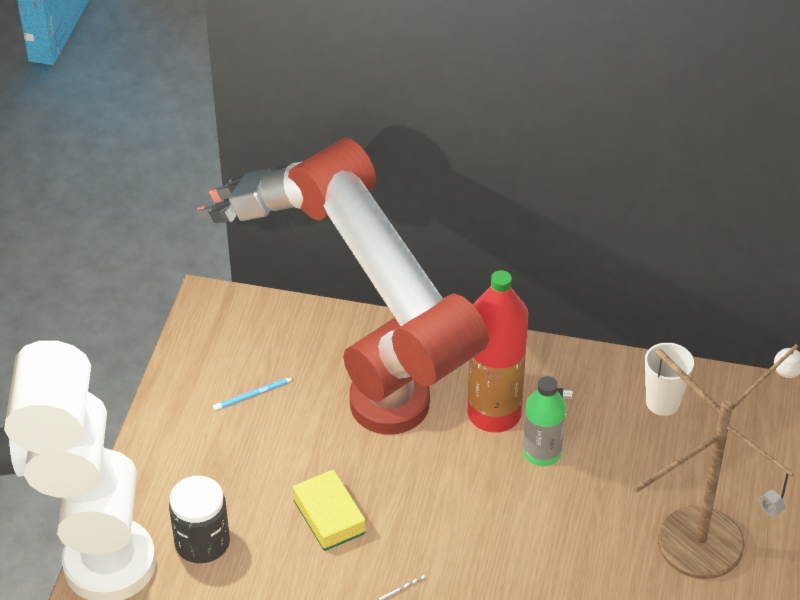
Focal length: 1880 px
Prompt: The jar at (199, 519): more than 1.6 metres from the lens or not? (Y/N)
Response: Y

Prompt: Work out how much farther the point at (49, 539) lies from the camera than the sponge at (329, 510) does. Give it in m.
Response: 0.78 metres

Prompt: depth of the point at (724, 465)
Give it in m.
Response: 2.96 metres

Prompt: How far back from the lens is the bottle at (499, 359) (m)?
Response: 2.88 metres

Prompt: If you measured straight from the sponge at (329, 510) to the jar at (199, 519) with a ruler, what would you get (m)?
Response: 0.21 metres

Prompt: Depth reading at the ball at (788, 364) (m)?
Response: 2.67 metres

